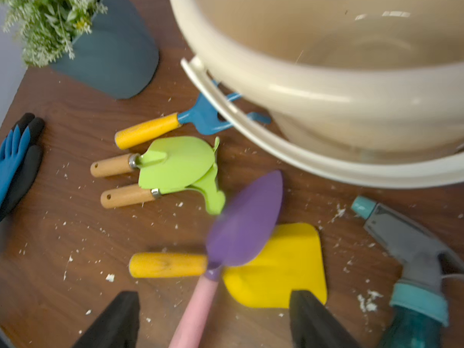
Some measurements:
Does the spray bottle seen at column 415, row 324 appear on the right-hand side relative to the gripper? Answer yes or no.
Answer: yes
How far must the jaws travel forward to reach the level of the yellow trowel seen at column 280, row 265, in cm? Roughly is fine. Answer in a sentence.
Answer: The forward distance from the fingertips along the gripper's pointing direction to the yellow trowel seen at column 280, row 265 is 11 cm.
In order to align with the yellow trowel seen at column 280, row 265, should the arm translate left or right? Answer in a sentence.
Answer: From the hand's current position, the yellow trowel seen at column 280, row 265 is to the right.
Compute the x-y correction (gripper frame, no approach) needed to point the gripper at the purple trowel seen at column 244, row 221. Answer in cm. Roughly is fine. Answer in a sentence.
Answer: Aligning the claw with the purple trowel seen at column 244, row 221 in gripper coordinates takes 4 cm to the right and 8 cm down.
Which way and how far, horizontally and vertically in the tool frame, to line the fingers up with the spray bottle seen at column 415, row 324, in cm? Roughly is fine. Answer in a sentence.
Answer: The in-plane displacement from the gripper axis to the spray bottle seen at column 415, row 324 amounts to 15 cm to the right and 9 cm down.
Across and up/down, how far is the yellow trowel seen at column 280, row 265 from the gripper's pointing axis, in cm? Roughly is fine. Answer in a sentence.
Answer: The alignment correction needed for the yellow trowel seen at column 280, row 265 in the tool frame is 7 cm to the right and 10 cm down.
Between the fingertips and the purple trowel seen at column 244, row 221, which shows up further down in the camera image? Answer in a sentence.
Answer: In the camera image, the fingertips appear further down.
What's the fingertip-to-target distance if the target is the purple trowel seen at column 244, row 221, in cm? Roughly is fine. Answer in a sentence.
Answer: The distance from the fingertips to the purple trowel seen at column 244, row 221 is 16 cm.
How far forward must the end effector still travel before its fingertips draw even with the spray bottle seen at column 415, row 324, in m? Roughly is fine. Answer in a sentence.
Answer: The along-axis distance from the fingertips to the spray bottle seen at column 415, row 324 works out to 0.05 m.
